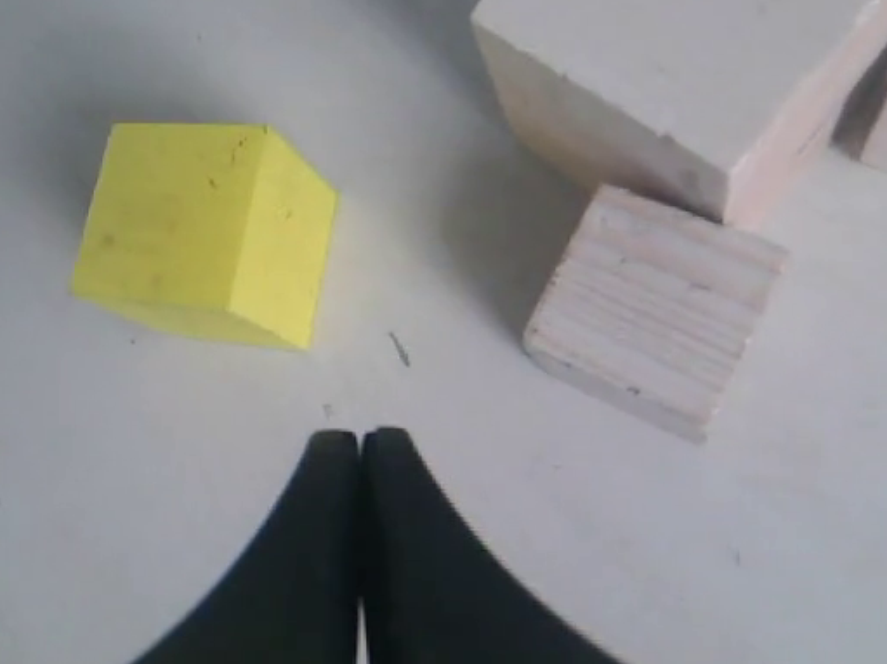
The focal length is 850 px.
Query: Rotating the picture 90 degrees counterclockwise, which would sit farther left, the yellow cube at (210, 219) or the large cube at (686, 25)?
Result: the large cube
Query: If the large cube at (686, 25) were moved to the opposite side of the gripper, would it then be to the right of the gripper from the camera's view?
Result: no
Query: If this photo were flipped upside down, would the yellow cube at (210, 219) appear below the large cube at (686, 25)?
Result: no
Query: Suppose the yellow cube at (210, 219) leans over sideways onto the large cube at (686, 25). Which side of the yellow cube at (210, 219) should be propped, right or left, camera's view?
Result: right
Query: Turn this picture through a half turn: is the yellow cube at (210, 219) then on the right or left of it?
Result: right
